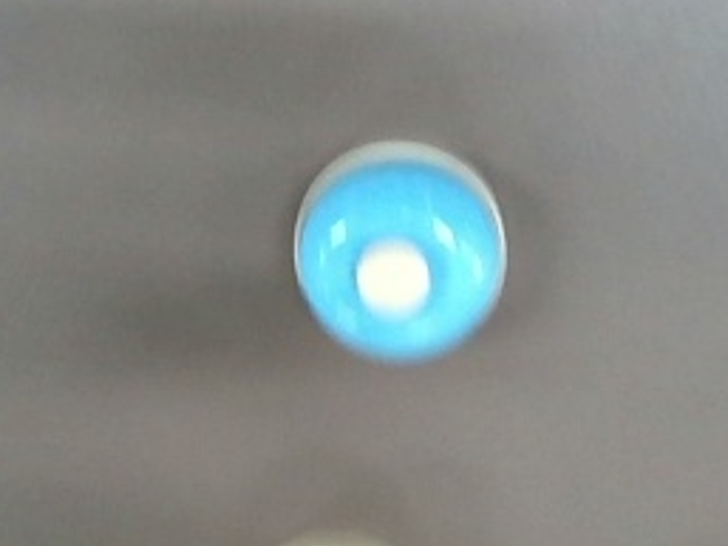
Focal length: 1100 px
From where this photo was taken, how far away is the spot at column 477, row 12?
about 31.8 cm
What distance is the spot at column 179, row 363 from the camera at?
about 35.9 cm
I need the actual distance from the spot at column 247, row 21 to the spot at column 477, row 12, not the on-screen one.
about 6.9 cm
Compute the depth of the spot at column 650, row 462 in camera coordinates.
about 34.7 cm
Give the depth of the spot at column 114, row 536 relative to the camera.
about 37.8 cm
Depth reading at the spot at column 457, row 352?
about 34.6 cm
